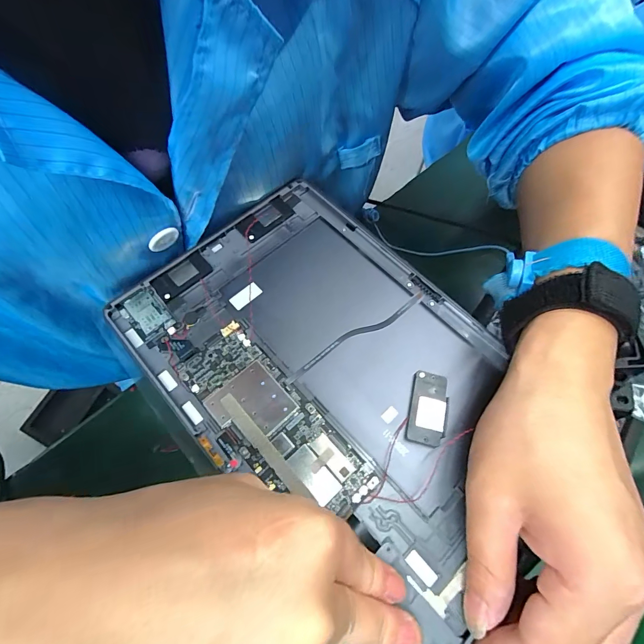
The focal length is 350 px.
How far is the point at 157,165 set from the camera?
0.614 feet

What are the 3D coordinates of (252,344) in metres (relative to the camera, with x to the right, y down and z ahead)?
(-0.042, 0.014, 0.211)

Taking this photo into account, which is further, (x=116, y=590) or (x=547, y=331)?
(x=547, y=331)

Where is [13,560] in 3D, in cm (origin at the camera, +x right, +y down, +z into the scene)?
(-8.0, 6.2, 9.1)

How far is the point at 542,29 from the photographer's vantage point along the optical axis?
19.6cm

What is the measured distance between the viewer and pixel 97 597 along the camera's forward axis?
8.7cm

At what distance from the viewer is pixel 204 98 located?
157 millimetres

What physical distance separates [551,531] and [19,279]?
0.27 metres

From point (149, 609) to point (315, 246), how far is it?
0.21m

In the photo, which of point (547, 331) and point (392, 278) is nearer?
point (547, 331)

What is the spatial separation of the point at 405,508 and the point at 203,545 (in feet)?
0.37

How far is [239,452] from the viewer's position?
184 millimetres

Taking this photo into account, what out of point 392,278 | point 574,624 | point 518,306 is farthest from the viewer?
point 392,278

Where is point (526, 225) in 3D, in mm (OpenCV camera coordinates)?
(130, -62, 222)

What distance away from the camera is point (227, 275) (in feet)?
0.76

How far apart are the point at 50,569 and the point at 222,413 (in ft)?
0.34

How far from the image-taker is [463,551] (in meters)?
0.17

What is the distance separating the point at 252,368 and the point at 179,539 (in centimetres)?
11.0

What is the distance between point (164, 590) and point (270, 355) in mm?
128

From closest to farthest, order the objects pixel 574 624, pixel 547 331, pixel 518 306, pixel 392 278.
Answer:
pixel 574 624 < pixel 547 331 < pixel 518 306 < pixel 392 278

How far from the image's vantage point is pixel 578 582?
0.385ft

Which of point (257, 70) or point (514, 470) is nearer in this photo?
point (514, 470)

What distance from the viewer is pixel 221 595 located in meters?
0.09
